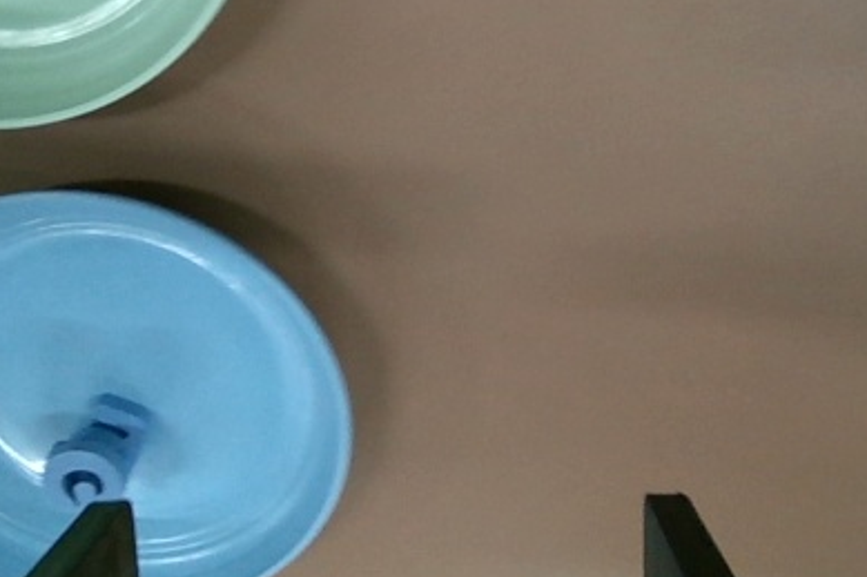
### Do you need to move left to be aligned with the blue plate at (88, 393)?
yep

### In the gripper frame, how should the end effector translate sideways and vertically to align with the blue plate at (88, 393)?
Go 13.3 centimeters left and 4.1 centimeters down.

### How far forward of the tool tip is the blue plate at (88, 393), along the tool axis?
I'd say 17.9 centimeters.

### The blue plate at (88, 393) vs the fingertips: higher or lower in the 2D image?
The blue plate at (88, 393) is higher in the 2D image.

